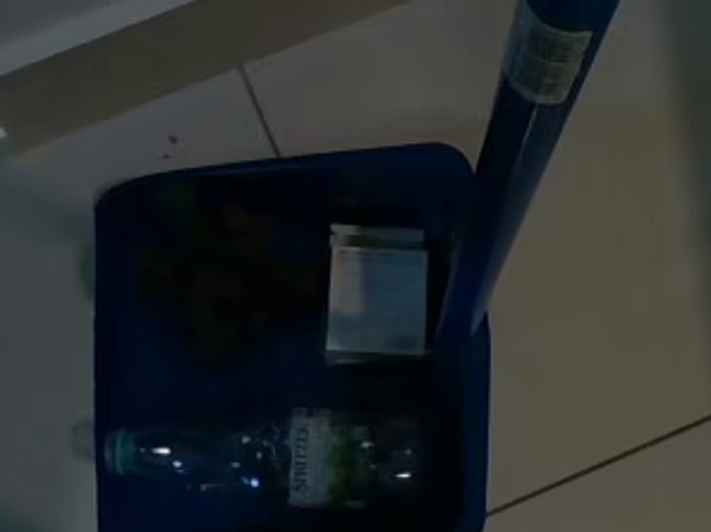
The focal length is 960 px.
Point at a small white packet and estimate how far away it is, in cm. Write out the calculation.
Location: (374, 288)
Edge pixels: (377, 228), (377, 353)
Span in pixels = 353 − 228 = 125 px
Actual span ≈ 8.5 cm
Depth = focal length × actual span ÷ span in pixels = 960 × 8.5 ÷ 125 = 65.3 cm
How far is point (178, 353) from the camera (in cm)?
66.6
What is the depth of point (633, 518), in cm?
67.2
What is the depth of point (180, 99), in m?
0.683
